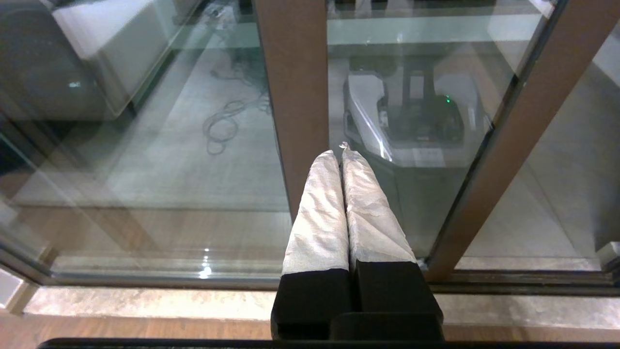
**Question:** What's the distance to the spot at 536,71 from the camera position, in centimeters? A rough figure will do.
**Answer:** 25 cm, roughly.

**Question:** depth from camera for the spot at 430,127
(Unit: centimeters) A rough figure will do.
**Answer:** 31 cm or so.

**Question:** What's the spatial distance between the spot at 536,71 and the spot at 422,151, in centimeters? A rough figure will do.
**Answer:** roughly 13 cm

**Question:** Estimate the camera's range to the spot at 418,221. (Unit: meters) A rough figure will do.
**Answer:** It's 0.46 m away.

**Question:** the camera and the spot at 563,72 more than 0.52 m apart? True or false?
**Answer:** false

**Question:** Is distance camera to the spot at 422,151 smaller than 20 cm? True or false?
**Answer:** false

